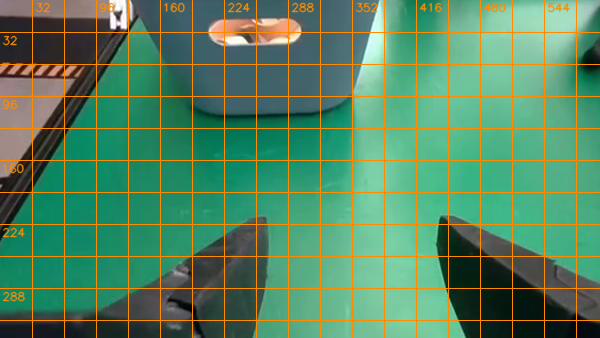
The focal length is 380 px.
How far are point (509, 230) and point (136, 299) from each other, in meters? 0.257
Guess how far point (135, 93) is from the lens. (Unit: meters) 0.361
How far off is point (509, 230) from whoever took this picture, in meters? 0.253
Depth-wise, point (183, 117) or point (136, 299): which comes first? point (136, 299)
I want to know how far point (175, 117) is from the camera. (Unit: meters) 0.338
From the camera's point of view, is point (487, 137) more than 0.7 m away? No.
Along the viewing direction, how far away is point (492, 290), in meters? 0.076
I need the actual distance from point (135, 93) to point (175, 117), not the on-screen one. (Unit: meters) 0.056
